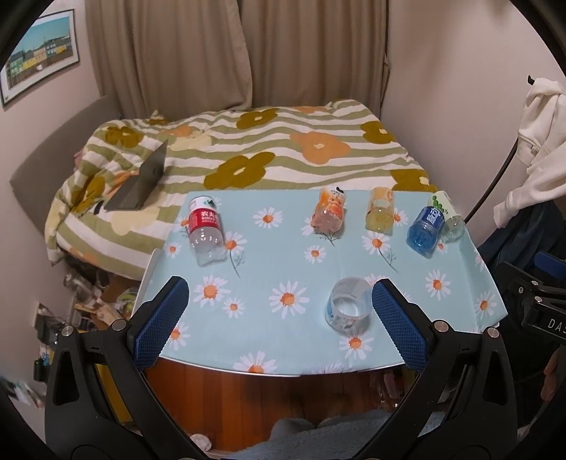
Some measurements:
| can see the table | Yes. |
